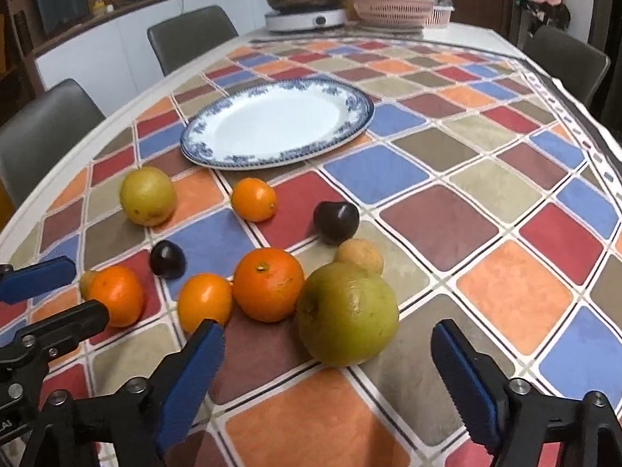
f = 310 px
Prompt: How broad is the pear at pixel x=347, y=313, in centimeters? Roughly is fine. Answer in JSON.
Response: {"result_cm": 5}

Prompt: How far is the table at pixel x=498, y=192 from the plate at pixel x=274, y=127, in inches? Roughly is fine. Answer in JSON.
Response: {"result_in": 9}

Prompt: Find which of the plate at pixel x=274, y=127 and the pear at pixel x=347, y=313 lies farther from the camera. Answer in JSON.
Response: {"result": "plate"}

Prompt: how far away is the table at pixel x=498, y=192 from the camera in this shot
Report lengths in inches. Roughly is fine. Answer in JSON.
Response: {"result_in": 9}

